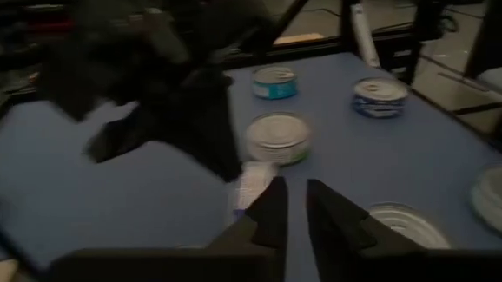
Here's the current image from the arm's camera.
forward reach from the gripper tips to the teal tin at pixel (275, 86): 16 in.
